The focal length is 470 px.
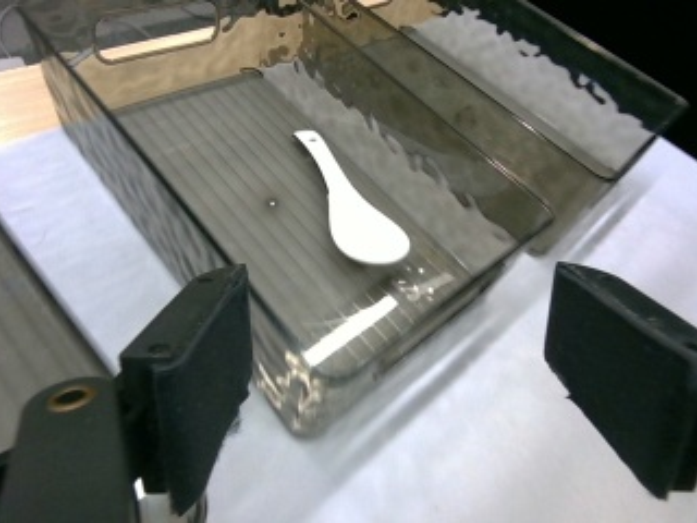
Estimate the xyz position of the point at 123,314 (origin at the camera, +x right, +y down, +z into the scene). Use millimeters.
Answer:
(-113, 27, 239)

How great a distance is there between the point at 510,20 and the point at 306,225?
0.894ft

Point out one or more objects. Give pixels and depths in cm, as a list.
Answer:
- spoon (356, 214): 28.9 cm

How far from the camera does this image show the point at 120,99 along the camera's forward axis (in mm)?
323

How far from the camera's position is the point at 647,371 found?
0.071 m

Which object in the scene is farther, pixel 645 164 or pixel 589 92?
pixel 645 164

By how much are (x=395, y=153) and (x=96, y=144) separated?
171mm

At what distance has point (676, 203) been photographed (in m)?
0.396

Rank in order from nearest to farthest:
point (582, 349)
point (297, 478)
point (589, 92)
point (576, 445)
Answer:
point (582, 349)
point (297, 478)
point (576, 445)
point (589, 92)

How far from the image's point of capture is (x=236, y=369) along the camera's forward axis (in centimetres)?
9.2

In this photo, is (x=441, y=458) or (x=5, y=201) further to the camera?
(x=5, y=201)

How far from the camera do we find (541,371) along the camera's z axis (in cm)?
26.8

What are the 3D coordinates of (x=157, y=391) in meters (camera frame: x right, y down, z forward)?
(-0.026, 0.018, 0.065)

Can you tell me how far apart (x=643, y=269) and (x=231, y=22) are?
347mm

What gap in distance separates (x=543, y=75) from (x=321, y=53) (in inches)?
8.25

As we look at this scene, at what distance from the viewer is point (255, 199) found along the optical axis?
11.76 inches

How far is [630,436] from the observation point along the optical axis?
7.6cm

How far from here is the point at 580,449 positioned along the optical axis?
0.801ft
